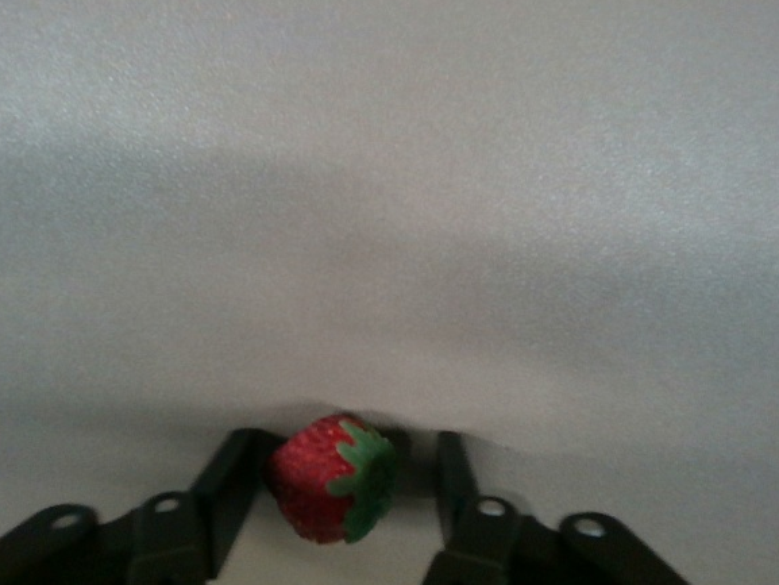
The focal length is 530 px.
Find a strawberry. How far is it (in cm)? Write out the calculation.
Position in the image: (331, 478)
Endpoints: (285, 518), (389, 440)
Apparent span = √((389 - 285)² + (518 - 440)²) = 130 px
Actual span ≈ 3.2 cm
Distance = focal length · actual span / apparent span = 530 · 3.2 / 130 = 13.0 cm
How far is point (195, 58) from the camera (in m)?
0.135
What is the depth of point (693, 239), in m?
0.140
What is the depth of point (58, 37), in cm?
13.5
